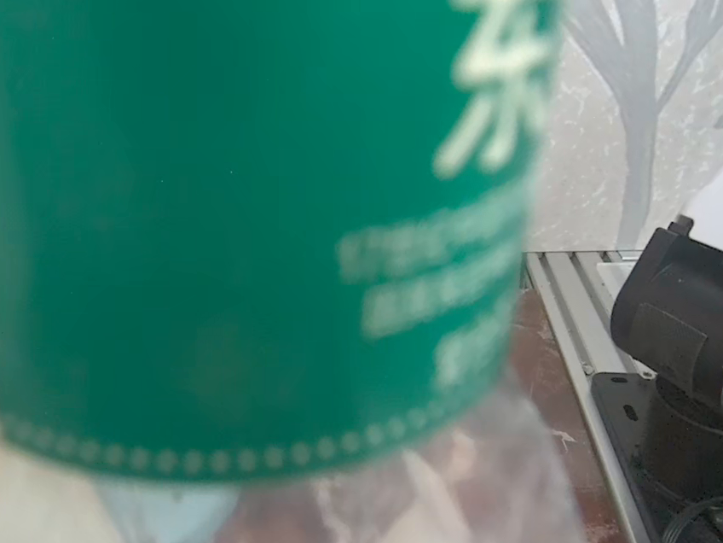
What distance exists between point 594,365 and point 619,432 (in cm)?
8.8

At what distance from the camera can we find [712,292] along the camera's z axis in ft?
1.04

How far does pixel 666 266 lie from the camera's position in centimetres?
33.8

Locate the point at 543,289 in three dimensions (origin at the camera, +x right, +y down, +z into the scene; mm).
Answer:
(174, 17, 627)

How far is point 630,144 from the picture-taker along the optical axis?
2.112 feet

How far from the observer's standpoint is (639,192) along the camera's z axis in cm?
66.6

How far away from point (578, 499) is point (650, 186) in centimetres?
37.6

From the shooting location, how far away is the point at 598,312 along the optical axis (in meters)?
0.58

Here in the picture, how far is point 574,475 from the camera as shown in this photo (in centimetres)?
41.6

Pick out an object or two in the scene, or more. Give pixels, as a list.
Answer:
- bottle (211, 166)

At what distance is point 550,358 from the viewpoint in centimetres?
52.9

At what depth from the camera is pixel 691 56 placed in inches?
23.81

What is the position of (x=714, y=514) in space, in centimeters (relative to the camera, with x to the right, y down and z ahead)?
(19.1, 12.7, 36.5)
